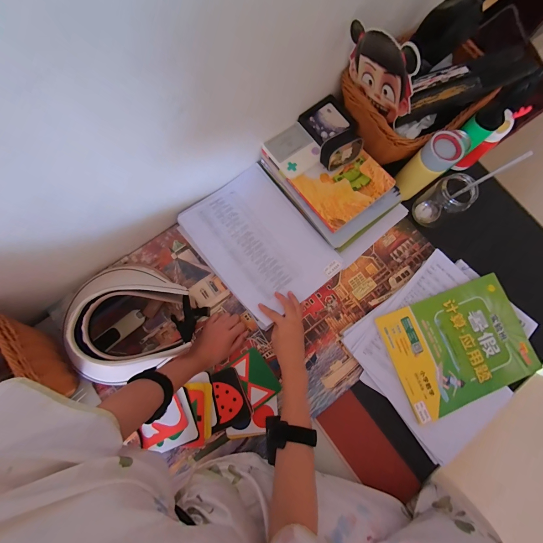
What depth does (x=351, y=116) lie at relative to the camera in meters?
0.542

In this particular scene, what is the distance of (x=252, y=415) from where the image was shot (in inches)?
19.43

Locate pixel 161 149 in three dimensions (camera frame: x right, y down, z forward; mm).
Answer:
(-176, -194, 419)

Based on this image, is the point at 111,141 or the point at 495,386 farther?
the point at 495,386

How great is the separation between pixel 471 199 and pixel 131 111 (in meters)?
0.593

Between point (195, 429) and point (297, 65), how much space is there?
66.7 cm

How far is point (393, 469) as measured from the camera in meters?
0.491

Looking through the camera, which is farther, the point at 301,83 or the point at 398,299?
the point at 398,299

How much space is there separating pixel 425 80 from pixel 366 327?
1.575ft

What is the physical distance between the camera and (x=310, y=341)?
537 mm

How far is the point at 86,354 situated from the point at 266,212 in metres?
0.412

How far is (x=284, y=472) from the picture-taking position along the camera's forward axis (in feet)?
1.194

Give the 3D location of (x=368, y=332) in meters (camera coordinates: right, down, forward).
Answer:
(0.194, 0.123, 0.526)

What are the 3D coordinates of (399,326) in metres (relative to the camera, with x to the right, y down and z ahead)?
(0.254, 0.108, 0.521)

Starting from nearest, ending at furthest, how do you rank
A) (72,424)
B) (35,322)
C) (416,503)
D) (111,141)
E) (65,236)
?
(72,424) → (111,141) → (65,236) → (416,503) → (35,322)

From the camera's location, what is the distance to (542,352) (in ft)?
1.826

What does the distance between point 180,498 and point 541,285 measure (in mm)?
829

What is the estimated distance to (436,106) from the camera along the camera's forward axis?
0.487 metres

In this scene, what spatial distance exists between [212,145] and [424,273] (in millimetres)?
498

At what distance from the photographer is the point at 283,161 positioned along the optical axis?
533 mm

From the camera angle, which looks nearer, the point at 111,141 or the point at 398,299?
the point at 111,141

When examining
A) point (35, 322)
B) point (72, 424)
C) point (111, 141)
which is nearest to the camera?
point (72, 424)

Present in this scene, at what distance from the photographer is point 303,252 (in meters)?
0.550
